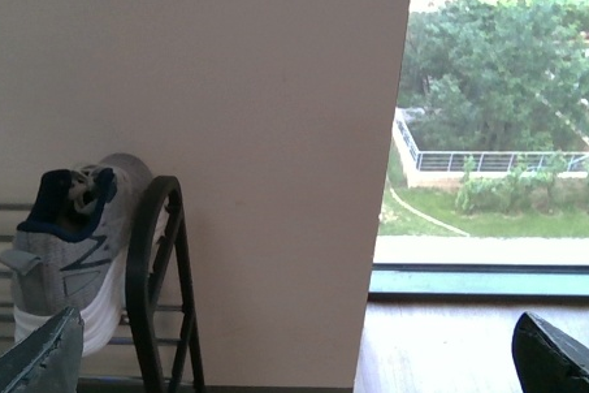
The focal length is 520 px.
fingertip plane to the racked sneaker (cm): 26
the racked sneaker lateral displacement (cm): left: 16
